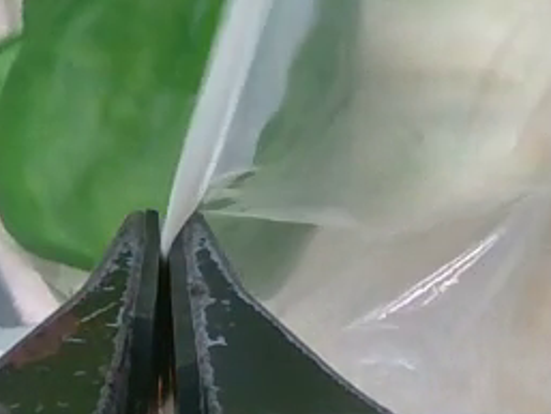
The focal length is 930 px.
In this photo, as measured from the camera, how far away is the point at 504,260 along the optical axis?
398 mm

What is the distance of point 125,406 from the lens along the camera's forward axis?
76 mm

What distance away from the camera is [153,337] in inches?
3.67

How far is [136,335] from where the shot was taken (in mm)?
96

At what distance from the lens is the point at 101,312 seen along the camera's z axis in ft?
0.32

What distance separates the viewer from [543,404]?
387 mm

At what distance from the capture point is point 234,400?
0.08 m
